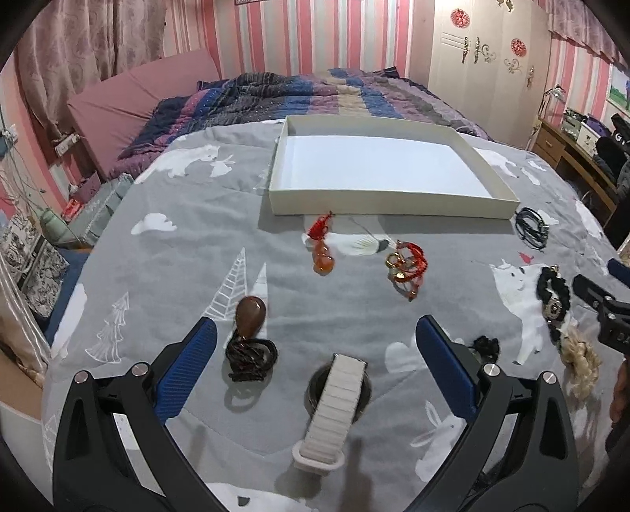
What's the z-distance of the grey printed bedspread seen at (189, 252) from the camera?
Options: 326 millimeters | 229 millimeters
229 millimeters
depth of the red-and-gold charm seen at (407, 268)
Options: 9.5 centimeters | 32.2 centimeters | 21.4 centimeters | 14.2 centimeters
21.4 centimeters
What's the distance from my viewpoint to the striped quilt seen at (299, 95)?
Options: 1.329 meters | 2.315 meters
1.329 meters
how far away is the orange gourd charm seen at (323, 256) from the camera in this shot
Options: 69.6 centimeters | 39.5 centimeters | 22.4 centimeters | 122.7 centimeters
22.4 centimeters
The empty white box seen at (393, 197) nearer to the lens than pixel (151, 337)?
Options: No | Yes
No
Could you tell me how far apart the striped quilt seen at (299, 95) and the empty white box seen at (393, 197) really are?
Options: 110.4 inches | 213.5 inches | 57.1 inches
57.1 inches
